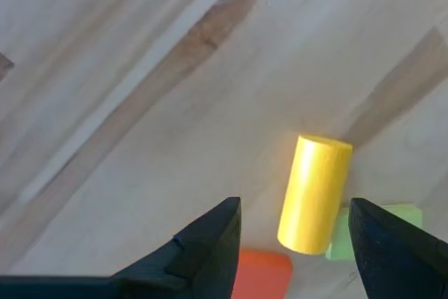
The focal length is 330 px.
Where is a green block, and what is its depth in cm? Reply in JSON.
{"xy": [341, 250], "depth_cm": 20.0}
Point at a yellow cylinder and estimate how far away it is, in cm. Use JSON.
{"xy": [323, 155], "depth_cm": 16.8}
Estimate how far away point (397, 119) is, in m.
0.20
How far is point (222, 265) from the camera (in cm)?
7.9
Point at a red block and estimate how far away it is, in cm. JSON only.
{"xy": [264, 269], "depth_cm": 19.5}
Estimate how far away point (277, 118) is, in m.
0.18
